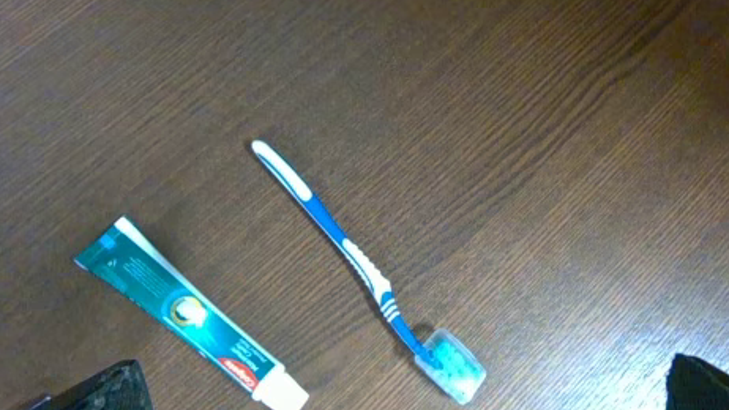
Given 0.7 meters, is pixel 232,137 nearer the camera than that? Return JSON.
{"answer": true}

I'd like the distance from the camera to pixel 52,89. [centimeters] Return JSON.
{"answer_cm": 32.3}

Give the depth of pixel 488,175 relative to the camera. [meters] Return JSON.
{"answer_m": 0.310}

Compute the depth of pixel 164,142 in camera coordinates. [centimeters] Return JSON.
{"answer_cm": 31.4}

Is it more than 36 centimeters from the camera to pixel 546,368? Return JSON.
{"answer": false}

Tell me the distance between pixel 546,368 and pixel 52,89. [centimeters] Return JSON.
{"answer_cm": 33.8}

